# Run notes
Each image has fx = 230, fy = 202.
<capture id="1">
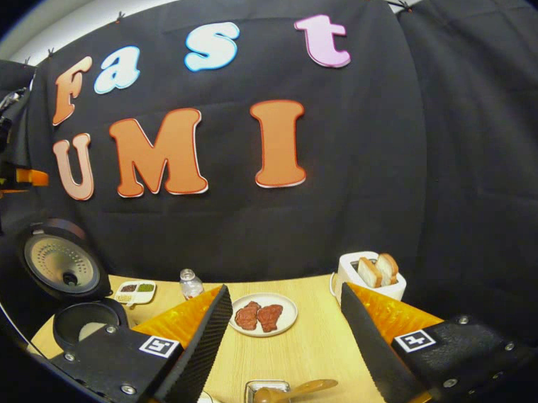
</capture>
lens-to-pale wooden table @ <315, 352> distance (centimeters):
40.4
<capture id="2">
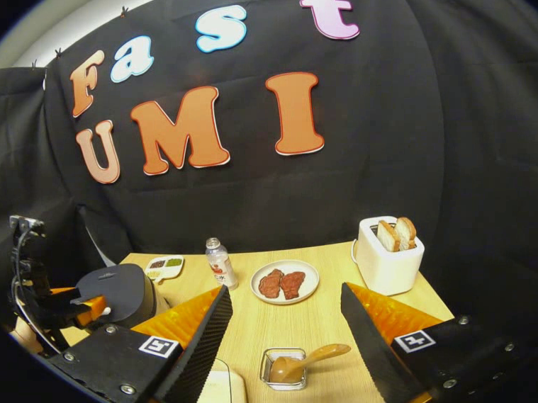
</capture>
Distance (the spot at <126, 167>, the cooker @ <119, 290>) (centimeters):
62.4
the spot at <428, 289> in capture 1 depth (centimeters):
66.4
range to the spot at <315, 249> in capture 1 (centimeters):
79.1
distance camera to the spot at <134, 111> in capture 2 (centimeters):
67.0
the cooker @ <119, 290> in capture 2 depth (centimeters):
35.4
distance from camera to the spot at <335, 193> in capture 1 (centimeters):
73.4
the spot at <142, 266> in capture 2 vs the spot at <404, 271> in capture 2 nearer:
spot at <404, 271> in capture 2
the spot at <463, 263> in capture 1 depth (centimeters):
52.3
